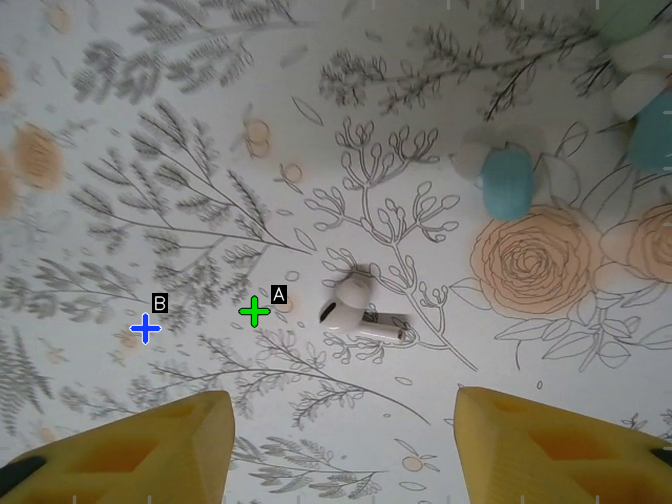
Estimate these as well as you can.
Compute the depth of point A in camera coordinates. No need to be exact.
About 7 inches.
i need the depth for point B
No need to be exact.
About 8 inches.
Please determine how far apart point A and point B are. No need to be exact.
About 3 inches.
